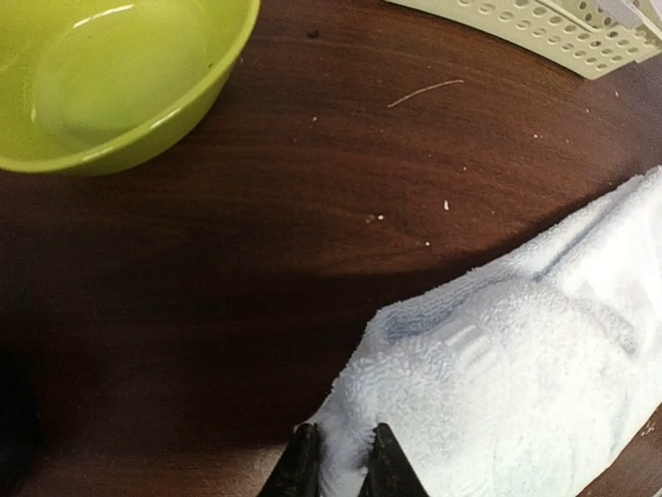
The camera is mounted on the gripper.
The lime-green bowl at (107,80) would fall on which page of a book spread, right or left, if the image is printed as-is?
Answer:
Left.
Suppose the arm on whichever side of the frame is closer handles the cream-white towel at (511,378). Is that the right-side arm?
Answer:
Yes.
